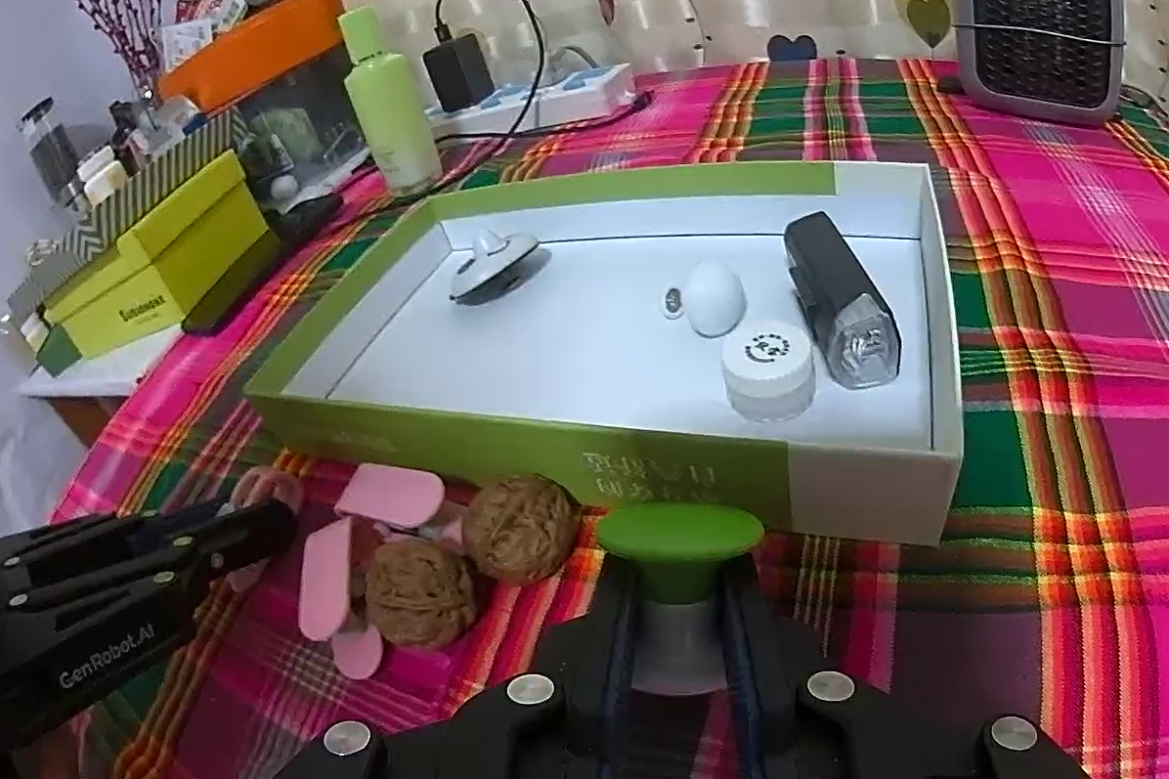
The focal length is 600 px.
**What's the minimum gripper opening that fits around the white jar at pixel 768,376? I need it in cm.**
2.6 cm

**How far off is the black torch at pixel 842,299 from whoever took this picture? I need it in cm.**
16.6 cm

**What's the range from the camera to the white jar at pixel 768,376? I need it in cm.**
16.1 cm

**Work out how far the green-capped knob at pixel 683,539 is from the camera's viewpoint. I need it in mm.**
111 mm

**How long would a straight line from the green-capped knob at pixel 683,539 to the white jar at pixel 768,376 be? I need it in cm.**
6.6 cm

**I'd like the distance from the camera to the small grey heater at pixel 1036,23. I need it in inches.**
10.2 in

